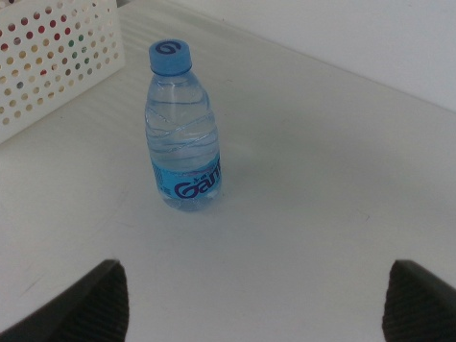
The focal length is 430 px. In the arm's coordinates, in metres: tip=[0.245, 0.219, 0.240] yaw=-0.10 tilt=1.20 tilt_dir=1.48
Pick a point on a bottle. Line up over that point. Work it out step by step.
Bottle: pixel (183, 130)
Spot straight below the gripper: below the image
Error right in the image ≈ -0.052 m
Error up in the image ≈ 0.221 m
Image right, in the arm's axes = (cos(yaw), sin(yaw)) = (cos(-0.10), sin(-0.10)) = (0.995, -0.100)
Image up, in the arm's axes = (-sin(yaw), cos(yaw)) = (0.100, 0.995)
Move = error right × image right + error up × image up = -0.052 × (0.995, -0.100) + 0.221 × (0.100, 0.995) = (-0.030, 0.225) m
Target = tip + move = (0.245, 0.219) + (-0.030, 0.225) = (0.215, 0.444) m
Length of the move = √((-0.030)² + 0.225²) = 0.227 m
Lined up before moving (within 0.02 m)? 0.227 ≥ 0.02, so no
